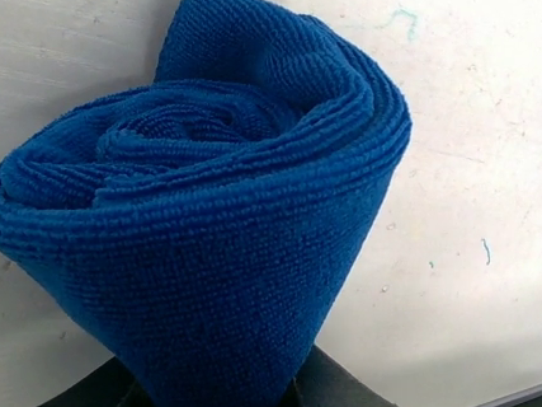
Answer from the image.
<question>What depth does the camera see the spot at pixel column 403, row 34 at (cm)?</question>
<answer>17.7</answer>
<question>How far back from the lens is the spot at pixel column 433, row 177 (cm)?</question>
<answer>22.0</answer>
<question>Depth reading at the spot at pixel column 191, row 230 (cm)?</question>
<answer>7.1</answer>
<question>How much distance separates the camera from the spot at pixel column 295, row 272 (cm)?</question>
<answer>8.2</answer>
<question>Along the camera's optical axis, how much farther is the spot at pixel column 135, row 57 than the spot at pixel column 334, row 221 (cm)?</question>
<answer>4.8</answer>
